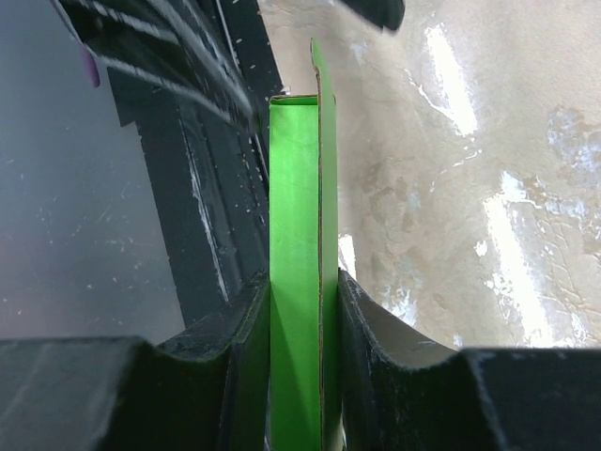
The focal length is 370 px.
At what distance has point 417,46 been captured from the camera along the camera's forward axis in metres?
0.285

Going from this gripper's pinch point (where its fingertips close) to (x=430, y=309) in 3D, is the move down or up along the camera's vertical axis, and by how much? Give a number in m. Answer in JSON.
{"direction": "down", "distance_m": 0.042}

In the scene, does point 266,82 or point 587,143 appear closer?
point 587,143

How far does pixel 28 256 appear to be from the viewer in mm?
398

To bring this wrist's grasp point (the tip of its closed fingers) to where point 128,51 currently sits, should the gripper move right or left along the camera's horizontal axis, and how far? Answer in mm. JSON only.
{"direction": "left", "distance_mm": 66}

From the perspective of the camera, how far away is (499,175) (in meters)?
0.266

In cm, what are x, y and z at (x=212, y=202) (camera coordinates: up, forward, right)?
(2.6, 33.3, -8.6)

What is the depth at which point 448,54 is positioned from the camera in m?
0.278

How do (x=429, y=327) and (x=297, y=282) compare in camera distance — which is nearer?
(x=297, y=282)

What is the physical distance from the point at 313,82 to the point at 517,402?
0.315m

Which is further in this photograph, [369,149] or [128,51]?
[369,149]

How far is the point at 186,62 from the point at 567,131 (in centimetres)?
25.5

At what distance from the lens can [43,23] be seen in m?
0.401

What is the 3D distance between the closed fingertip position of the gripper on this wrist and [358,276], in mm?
155

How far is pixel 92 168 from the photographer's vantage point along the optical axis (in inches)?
14.73

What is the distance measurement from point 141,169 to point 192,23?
267 mm

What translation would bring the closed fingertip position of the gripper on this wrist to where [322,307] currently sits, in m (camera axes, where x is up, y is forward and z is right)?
(-0.007, -0.029, 0.006)

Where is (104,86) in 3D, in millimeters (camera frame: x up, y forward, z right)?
(147, 372, -207)

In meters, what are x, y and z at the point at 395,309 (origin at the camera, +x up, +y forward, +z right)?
(-0.061, 0.288, 0.068)

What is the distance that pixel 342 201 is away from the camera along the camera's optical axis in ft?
0.992

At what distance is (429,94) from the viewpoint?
0.926 feet

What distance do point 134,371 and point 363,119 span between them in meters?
0.289

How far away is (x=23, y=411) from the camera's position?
0.098 ft

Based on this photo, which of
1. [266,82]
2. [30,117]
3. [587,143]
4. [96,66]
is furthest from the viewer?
[30,117]

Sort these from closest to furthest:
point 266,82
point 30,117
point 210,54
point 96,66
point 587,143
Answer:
1. point 210,54
2. point 587,143
3. point 266,82
4. point 96,66
5. point 30,117

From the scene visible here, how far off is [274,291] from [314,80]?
23.7 centimetres

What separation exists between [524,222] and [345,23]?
0.210 m
